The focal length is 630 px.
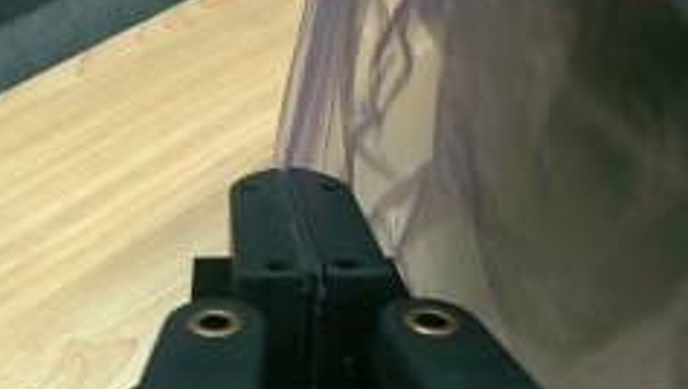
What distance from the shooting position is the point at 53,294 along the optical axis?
244mm

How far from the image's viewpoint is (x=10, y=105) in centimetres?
32.1

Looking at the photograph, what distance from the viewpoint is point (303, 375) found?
0.087 m

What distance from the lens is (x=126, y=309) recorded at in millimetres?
241

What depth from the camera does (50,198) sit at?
0.912ft

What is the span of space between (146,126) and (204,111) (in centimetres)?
3.1

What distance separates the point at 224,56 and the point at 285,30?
41 millimetres

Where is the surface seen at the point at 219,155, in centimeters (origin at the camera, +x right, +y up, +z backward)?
(-6.1, 1.9, -30.1)

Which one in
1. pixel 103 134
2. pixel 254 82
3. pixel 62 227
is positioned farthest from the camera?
pixel 254 82

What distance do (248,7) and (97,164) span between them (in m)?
0.148

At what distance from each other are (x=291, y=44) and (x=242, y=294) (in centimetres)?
29.6

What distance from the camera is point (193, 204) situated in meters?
0.279

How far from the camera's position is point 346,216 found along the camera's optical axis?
0.100 meters

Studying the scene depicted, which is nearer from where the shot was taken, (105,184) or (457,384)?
(457,384)

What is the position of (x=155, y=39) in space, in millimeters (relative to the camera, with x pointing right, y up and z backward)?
(-112, 92, -364)

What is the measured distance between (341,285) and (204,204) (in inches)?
8.11

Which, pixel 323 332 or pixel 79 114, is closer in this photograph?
pixel 323 332

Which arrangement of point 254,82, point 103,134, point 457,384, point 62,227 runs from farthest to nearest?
point 254,82, point 103,134, point 62,227, point 457,384

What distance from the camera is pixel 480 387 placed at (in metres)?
0.066

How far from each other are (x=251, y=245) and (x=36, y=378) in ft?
0.582

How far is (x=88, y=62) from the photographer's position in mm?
348

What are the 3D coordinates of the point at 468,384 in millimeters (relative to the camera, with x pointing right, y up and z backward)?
(12, -19, -67)

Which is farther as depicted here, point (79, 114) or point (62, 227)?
point (79, 114)
